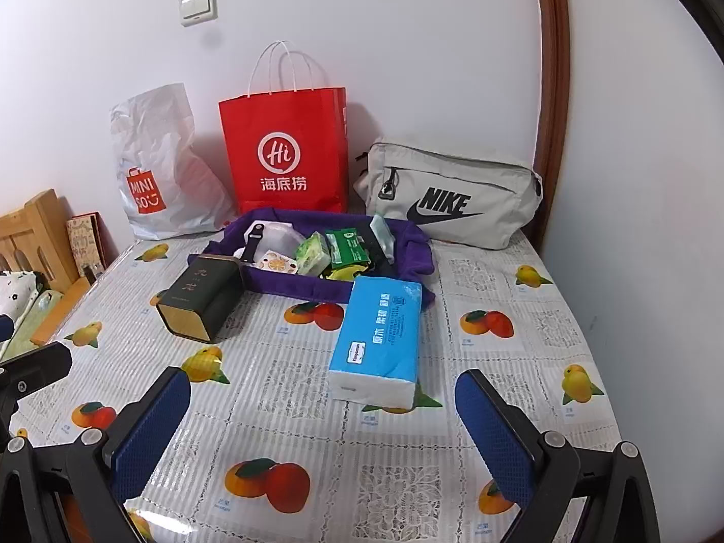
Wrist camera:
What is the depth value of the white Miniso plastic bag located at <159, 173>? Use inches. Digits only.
20.5
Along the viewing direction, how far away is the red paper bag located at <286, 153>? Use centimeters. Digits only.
56.3
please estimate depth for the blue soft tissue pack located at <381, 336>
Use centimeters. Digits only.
32.2
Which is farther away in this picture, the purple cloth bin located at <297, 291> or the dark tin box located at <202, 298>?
purple cloth bin
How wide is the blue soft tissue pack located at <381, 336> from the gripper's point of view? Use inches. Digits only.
3.4
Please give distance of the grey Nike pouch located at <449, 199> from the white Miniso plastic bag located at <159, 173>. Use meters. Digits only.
0.549
